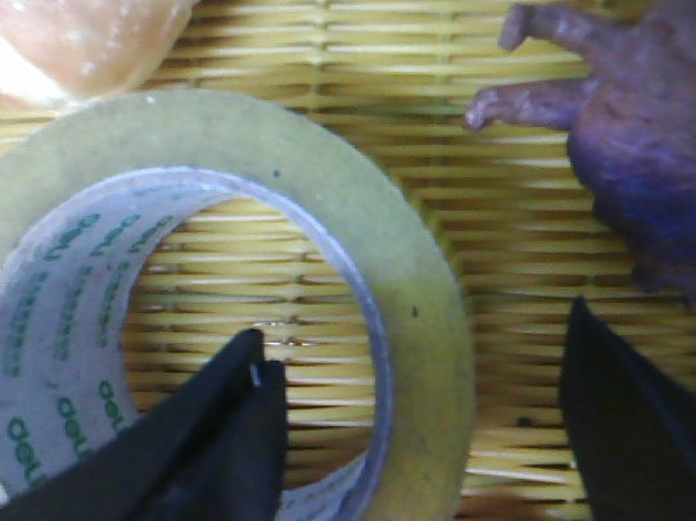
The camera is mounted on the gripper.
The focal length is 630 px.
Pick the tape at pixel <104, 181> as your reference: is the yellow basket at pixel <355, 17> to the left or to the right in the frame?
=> right
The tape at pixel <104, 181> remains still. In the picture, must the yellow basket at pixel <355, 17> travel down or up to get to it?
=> down
